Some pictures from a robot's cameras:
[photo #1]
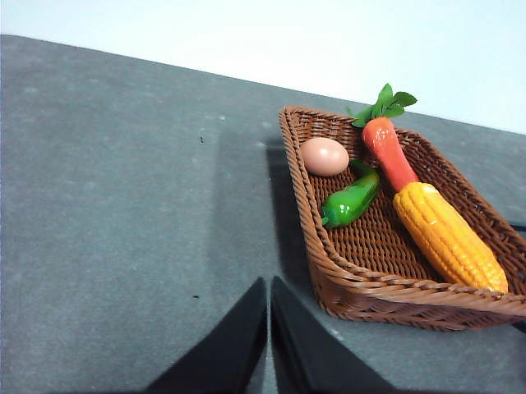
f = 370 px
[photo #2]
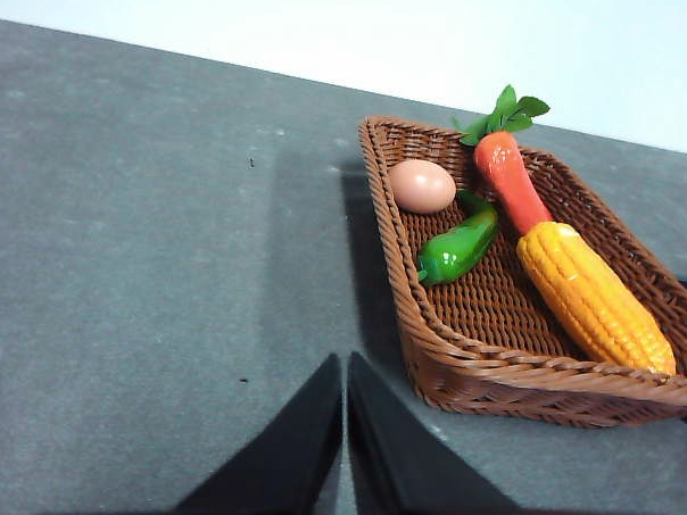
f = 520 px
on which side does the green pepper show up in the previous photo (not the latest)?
right

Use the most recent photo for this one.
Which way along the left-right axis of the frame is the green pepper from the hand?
right

